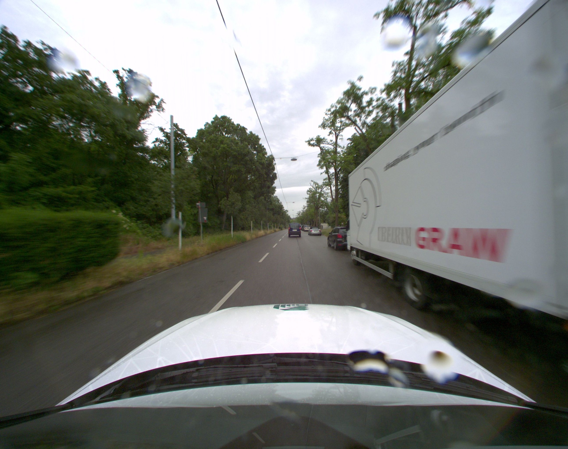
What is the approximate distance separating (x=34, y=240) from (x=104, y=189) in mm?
15407

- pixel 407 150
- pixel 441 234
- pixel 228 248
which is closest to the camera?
pixel 441 234

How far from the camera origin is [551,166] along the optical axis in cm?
165

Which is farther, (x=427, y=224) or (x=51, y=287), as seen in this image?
(x=51, y=287)

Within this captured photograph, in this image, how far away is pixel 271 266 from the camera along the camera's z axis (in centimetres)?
782

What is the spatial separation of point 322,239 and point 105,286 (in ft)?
59.2

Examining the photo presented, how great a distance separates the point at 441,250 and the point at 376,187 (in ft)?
8.63

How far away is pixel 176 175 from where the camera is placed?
382 inches

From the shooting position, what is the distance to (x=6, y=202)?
9.41 meters

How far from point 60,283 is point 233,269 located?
4.23 metres

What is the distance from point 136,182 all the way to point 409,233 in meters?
21.6

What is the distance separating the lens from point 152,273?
7410 millimetres

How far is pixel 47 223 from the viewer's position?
445 cm

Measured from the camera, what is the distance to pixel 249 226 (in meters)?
49.6

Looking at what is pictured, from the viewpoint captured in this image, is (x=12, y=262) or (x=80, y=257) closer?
(x=12, y=262)

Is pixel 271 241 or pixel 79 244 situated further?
pixel 271 241

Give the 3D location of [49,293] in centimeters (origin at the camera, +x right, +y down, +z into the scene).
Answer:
(-509, 147, 453)

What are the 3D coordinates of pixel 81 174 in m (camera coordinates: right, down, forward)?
(-14.48, -3.36, 14.88)

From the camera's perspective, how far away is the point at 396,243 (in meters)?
4.21

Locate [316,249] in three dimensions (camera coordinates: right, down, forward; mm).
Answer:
(1744, 1588, 12988)

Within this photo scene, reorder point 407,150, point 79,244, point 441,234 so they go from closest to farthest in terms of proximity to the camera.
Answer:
point 441,234 → point 407,150 → point 79,244

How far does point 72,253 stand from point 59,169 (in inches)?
465

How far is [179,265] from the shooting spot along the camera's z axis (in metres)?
8.86
